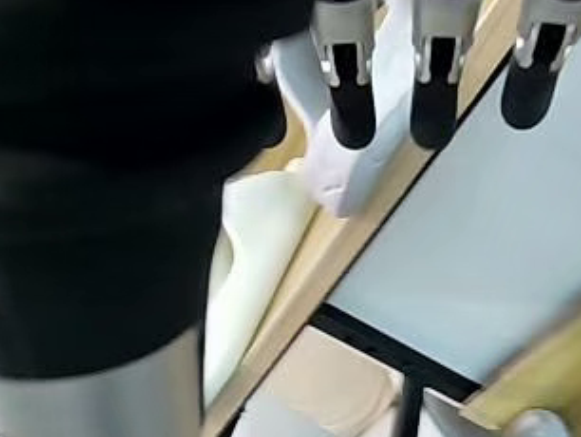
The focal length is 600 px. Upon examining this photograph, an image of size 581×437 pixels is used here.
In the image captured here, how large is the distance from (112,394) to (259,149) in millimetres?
34

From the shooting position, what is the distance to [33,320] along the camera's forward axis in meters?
0.064

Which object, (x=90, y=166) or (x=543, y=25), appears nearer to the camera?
(x=90, y=166)

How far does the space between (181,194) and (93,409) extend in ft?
0.096

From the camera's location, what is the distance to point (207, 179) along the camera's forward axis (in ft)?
0.211

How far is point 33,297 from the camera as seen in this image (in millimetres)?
62

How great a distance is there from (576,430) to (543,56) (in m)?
0.523

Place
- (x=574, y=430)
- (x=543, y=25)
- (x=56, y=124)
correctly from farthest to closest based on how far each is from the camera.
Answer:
1. (x=574, y=430)
2. (x=543, y=25)
3. (x=56, y=124)

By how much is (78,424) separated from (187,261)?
25 mm

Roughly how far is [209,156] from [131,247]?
0.041 ft

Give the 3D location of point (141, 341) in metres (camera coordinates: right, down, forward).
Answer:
(-0.017, 0.014, 0.069)

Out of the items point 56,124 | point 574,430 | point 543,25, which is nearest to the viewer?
point 56,124

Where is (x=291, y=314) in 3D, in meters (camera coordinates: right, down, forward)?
(0.001, 0.055, 0.332)

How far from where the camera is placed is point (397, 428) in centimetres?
57.8

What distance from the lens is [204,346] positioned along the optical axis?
0.279ft

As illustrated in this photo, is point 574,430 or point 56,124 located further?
point 574,430

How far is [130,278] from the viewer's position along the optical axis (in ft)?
0.211

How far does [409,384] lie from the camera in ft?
1.996

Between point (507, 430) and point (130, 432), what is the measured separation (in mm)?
626

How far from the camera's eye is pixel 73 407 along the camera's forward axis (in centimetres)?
7.0

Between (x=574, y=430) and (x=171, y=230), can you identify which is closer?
(x=171, y=230)

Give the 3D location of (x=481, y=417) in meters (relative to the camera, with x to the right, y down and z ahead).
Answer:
(0.207, 0.216, 0.621)

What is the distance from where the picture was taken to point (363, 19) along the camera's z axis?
0.170m
